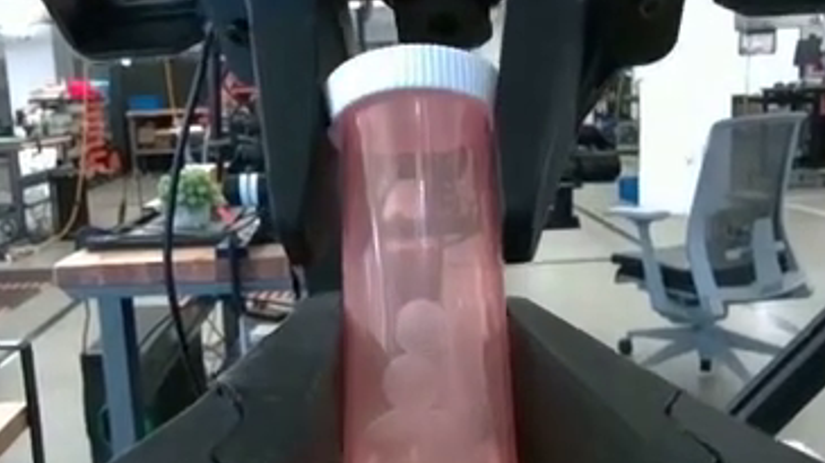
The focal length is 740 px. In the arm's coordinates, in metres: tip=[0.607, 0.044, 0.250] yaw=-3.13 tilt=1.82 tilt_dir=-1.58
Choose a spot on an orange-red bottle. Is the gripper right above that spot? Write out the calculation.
Orange-red bottle: at (430, 455)
Spot straight below the gripper: (434, 332)
Error right in the image ~ -0.003 m
Error up in the image ~ -0.021 m
Image right, in the arm's axes = (cos(yaw), sin(yaw)) = (cos(-3.13), sin(-3.13)) = (-1.000, -0.012)
Image up, in the arm's axes = (-sin(yaw), cos(yaw)) = (0.012, -1.000)
Move = error right * image right + error up * image up = -0.003 * (-1.000, -0.012) + (-0.021) * (0.012, -1.000) = (0.003, 0.021) m
New position = tip + move = (0.607, 0.044) + (0.003, 0.021) = (0.610, 0.065) m
Length of the move = sqrt(0.003**2 + 0.021**2) = 0.021 m
Lined up (within 0.02 m)? 0.021 >= 0.02, so no
